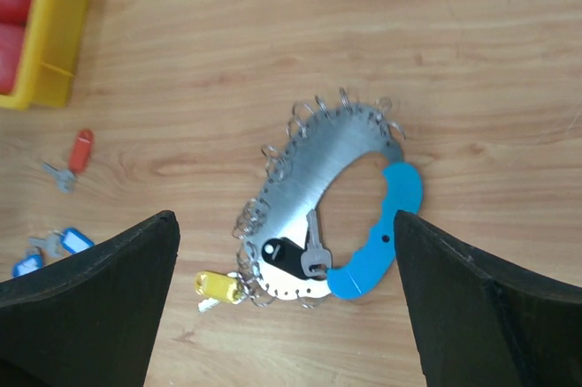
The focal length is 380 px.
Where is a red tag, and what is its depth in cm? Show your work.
Pixel: (85, 139)
Edges: (74, 172), (89, 130)
Apparent size = sqrt((89 - 74)**2 + (172 - 130)**2) = 45 px
Real size ~ 4.8 cm
Distance = focal length * real size / apparent size = 380 * 4.8 / 45 = 40.5 cm
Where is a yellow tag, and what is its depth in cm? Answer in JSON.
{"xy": [218, 285], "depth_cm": 33.5}
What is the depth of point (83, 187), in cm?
39.9
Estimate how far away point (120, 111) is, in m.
0.392
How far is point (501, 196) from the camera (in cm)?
27.6
